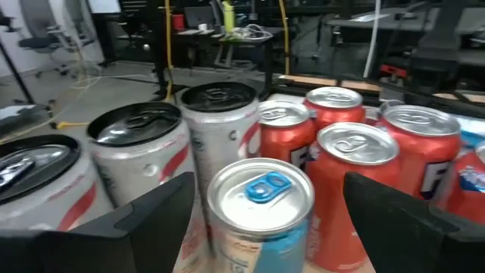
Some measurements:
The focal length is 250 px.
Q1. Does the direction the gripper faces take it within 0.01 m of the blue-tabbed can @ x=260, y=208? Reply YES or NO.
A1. NO

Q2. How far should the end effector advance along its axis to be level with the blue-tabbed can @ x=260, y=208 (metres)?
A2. Still 0.008 m.

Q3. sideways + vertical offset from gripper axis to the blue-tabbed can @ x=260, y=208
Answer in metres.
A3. Move 0.002 m left and 0.020 m down.

